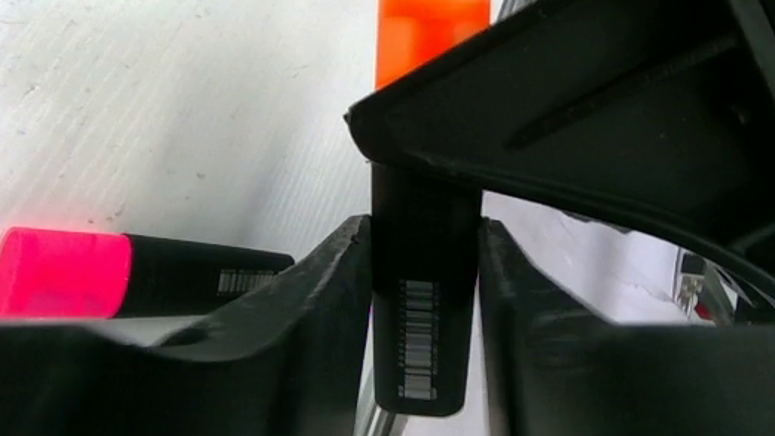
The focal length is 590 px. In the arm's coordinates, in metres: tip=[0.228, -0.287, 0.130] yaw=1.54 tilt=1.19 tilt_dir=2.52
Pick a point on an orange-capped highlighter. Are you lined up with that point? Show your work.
Orange-capped highlighter: pixel (426, 219)
Spot straight below the gripper: (188, 210)
Gap right in the picture ≈ -0.012 m, ignoring height (the point only appears right of the landing spot because of the viewpoint)
Gap up in the picture ≈ 0.005 m
Picture right, in the arm's axes = (cos(yaw), sin(yaw)) = (cos(1.54), sin(1.54)) = (0.031, 1.000)
Picture up, in the arm's axes = (-sin(yaw), cos(yaw)) = (-1.000, 0.031)
Move = gap right · picture right + gap up · picture up = -0.012 · (0.031, 1.000) + 0.005 · (-1.000, 0.031) = (-0.005, -0.012) m
Target = tip + move = (0.228, -0.287) + (-0.005, -0.012) = (0.223, -0.299) m
Length of the move = √((-0.005)² + (-0.012)²) = 0.013 m
Lined up (within 0.02 m)? 0.013 < 0.02, so yes
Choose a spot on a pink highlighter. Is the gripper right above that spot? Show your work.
Pink highlighter: pixel (49, 273)
Spot straight below the gripper: (188, 210)
Gap right in the picture ≈ -0.052 m
Gap up in the picture ≈ -0.014 m
Picture right, in the arm's axes = (cos(yaw), sin(yaw)) = (cos(1.54), sin(1.54)) = (0.031, 1.000)
Picture up, in the arm's axes = (-sin(yaw), cos(yaw)) = (-1.000, 0.031)
Move = gap right · picture right + gap up · picture up = -0.052 · (0.031, 1.000) + (-0.014) · (-1.000, 0.031) = (0.012, -0.052) m
Target = tip + move = (0.228, -0.287) + (0.012, -0.052) = (0.240, -0.339) m
Length of the move = √(0.012² + (-0.052)²) = 0.053 m
Lined up (within 0.02 m)? 0.053 ≥ 0.02, so no
